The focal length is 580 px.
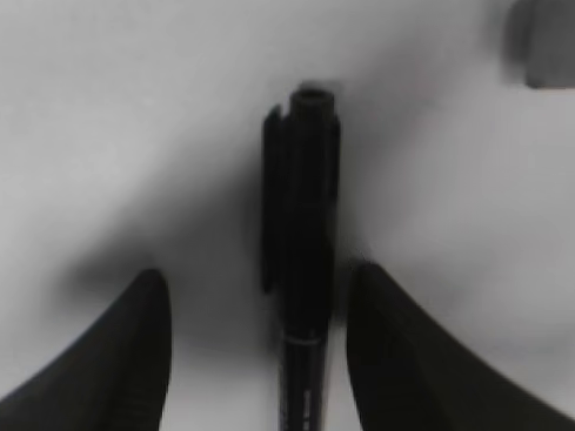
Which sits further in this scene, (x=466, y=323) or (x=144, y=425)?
(x=466, y=323)

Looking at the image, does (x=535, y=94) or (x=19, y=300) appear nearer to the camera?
(x=535, y=94)

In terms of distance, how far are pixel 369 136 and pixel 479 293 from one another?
0.043 m

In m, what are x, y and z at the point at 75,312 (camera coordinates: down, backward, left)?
(0.021, -0.124, 0.046)

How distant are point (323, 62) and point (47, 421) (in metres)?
0.068

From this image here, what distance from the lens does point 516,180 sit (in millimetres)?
110

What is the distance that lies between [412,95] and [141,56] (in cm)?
4.7

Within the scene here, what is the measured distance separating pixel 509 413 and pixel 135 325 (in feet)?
0.184

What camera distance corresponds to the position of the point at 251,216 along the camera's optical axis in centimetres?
11.3

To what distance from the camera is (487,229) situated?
11.6 cm

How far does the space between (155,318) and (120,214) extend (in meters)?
0.022

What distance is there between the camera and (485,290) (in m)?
0.123

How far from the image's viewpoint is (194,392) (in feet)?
0.447

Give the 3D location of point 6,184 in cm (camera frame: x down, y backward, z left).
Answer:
(-0.6, -10.9, 5.4)

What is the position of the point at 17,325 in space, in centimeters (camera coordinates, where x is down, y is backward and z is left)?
(2.4, -12.6, 5.9)

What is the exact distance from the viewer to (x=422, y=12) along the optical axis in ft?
0.311

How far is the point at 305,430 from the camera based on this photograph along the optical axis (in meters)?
0.132

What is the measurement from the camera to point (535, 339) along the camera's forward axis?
13.0 cm

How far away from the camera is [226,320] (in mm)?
126
